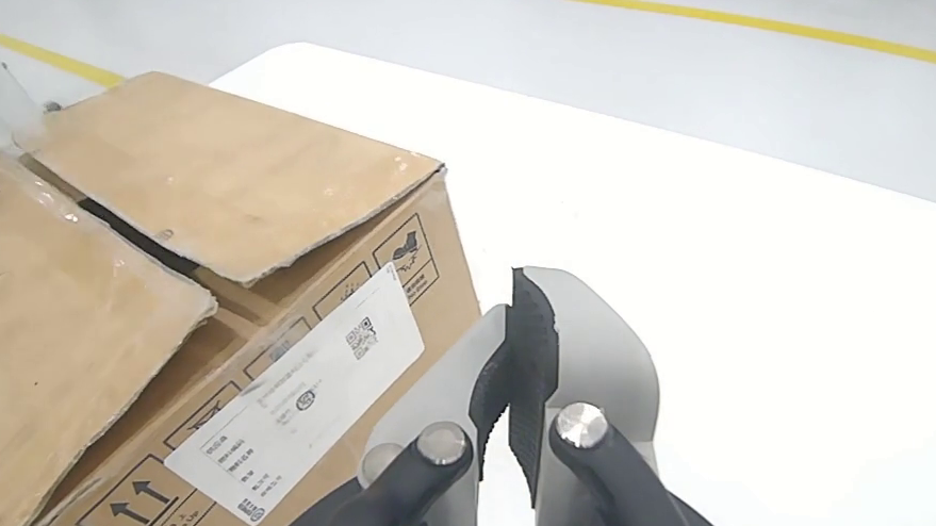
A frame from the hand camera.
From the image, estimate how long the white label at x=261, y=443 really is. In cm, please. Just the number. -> 12.7
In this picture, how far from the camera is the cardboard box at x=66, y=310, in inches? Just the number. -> 8.4
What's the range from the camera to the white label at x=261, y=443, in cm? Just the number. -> 23.5
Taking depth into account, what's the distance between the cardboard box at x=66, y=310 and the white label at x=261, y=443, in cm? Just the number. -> 10.0
